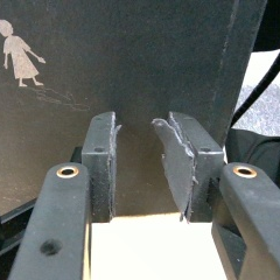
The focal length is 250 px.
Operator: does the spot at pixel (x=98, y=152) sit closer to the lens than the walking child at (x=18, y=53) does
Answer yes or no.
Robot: yes
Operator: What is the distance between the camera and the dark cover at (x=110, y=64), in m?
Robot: It's about 0.11 m away.
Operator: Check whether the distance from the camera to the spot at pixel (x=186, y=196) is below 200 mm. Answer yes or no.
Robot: yes
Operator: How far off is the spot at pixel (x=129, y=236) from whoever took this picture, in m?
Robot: Around 0.15 m.
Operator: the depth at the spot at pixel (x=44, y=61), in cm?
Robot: The camera is 11 cm from the spot at pixel (x=44, y=61).
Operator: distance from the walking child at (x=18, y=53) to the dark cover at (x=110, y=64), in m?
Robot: It comes to 0.04 m.
